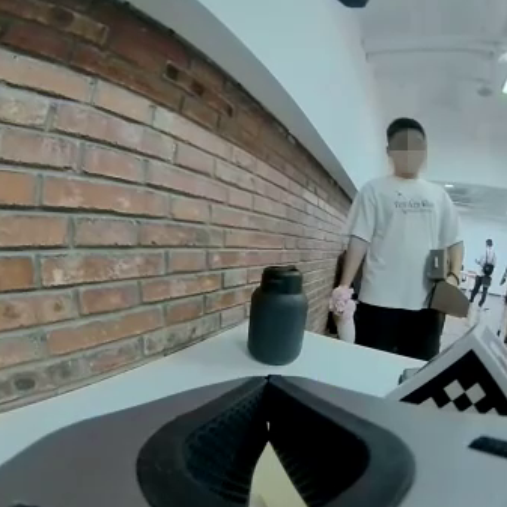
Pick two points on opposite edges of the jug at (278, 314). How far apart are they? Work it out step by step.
True size ≈ 12.9 cm
Edge pixels: (249, 312), (306, 317)
Size in pixels = √((306 − 249)² + (317 − 312)²) = 57 px
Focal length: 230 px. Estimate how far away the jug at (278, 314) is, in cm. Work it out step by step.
Depth = focal length × true size ÷ size in pixels = 230 × 12.9 ÷ 57 = 52.1 cm
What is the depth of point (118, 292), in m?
0.367
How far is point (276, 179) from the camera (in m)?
0.775
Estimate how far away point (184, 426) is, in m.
0.066
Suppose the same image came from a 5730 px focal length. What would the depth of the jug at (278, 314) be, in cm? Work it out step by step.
Depth = focal length × true size ÷ size in pixels = 5730 × 12.9 ÷ 57 = 1296.8 cm
